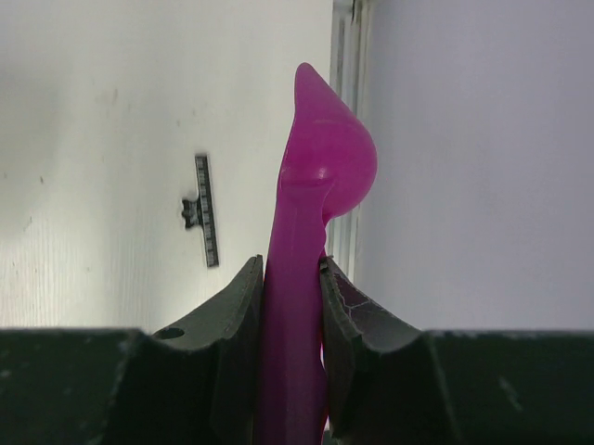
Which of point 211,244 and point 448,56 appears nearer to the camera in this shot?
point 448,56

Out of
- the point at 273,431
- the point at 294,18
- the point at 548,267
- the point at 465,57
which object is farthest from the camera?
the point at 294,18

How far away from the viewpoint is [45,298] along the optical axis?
1.403ft

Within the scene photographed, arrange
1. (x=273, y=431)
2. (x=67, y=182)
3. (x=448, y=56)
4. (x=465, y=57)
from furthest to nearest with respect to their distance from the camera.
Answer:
(x=67, y=182) > (x=448, y=56) > (x=465, y=57) > (x=273, y=431)

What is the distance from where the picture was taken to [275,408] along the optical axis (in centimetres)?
10.5

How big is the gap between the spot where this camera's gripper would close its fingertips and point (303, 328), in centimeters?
3.8

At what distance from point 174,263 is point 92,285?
0.099 meters

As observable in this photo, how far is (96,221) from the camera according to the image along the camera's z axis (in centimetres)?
44.0

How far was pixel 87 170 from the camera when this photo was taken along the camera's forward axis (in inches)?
17.12

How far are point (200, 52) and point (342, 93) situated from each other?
0.209 m

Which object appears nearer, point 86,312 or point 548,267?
point 548,267

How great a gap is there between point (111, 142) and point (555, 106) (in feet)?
1.492

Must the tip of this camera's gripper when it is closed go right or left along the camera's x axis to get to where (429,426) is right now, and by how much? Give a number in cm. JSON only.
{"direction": "right", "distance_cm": 1.6}

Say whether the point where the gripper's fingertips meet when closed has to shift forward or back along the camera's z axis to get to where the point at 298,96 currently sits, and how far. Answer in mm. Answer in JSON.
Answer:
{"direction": "forward", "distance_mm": 31}

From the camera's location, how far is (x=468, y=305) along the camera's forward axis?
349 mm

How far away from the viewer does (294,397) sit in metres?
0.105

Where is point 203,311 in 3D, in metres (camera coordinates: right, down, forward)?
(-0.023, 0.022, 0.089)

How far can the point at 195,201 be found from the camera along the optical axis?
18.03 inches

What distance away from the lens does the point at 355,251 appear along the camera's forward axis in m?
0.557

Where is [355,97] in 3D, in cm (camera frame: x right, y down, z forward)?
(9.1, -19.4, 55.6)

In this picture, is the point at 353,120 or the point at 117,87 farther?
the point at 117,87

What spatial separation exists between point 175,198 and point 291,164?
0.338 metres

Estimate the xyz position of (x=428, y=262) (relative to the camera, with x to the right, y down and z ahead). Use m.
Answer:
(0.149, 0.044, 0.409)

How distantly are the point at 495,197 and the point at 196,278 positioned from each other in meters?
0.358

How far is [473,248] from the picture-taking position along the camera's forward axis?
0.345 metres

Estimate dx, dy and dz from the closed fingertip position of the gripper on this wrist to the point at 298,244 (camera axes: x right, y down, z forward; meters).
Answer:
(0.002, -0.009, -0.013)

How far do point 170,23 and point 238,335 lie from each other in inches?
19.35
